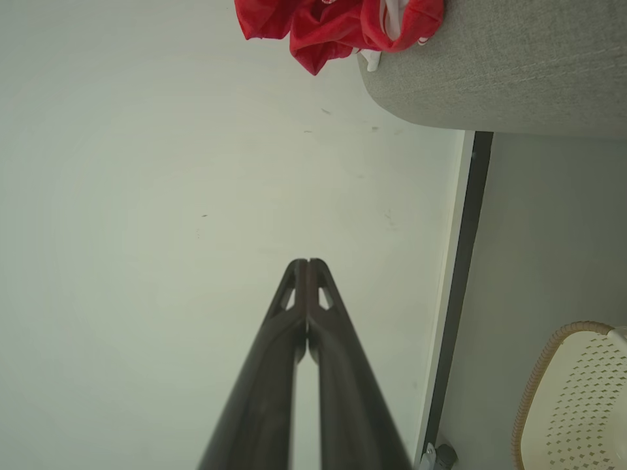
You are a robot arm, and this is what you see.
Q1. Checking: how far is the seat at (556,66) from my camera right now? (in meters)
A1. About 0.160 meters

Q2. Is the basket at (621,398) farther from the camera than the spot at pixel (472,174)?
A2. Nope

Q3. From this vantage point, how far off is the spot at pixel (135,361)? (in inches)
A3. About 29.3 inches

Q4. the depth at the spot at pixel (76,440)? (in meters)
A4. About 0.809 meters

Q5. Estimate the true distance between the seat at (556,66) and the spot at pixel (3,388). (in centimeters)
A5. About 114.3 centimeters

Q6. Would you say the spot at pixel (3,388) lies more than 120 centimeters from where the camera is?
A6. Nope

